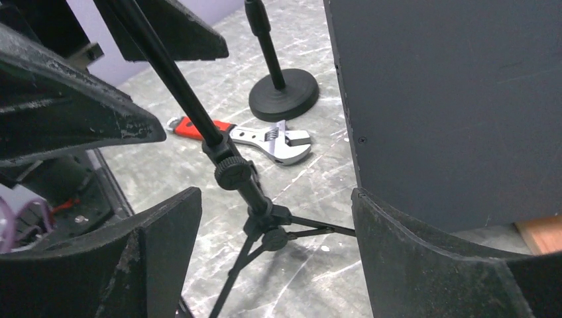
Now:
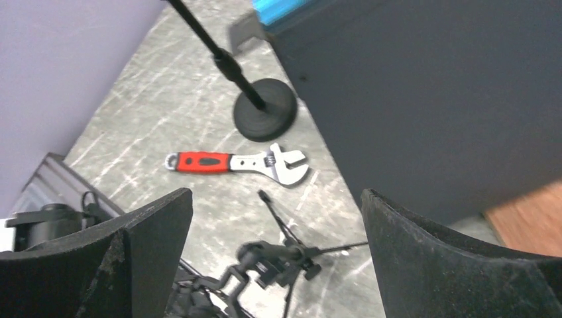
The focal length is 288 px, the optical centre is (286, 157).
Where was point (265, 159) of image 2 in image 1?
[267, 133]
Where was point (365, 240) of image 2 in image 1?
[354, 236]
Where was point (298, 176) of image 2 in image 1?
[296, 153]
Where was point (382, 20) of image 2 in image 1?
out of view
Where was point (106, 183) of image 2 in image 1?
hidden
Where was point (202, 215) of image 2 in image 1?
[178, 178]
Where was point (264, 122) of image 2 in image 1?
[279, 101]
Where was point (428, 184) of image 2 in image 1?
[450, 122]
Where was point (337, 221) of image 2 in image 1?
[326, 211]
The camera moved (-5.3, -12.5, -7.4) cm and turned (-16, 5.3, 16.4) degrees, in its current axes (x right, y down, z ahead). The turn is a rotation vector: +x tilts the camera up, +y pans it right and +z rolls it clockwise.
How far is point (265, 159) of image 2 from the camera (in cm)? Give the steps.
In image 1: (267, 133)
Lens distortion: small
With the camera's turn undone = (267, 133) rotated by (16, -5.3, -16.4) degrees = (220, 59)
Parallax in y = 59 − 159 = -100 px
Pixels from centre = 59 − 157 = -98 px
Depth = (focal length × move down − pixels from centre × move ahead) ÷ parallax = (288 × (-12.5) − (-98) × (-7.4)) ÷ (-100) = (-3600 − 725.2) ÷ (-100) = -4325.2 ÷ (-100) = 43.3 cm
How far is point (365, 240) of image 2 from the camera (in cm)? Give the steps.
In image 1: (354, 236)
Lens distortion: small
With the camera's turn undone = (354, 236) rotated by (16, -5.3, -16.4) degrees = (332, 137)
Parallax in y = 137 − 240 = -103 px
Pixels from centre = 137 − 157 = -20 px
Depth = (focal length × move down − pixels from centre × move ahead) ÷ parallax = (288 × (-12.5) − (-20) × (-7.4)) ÷ (-103) = (-3600 − 148) ÷ (-103) = -3748 ÷ (-103) = 36.4 cm
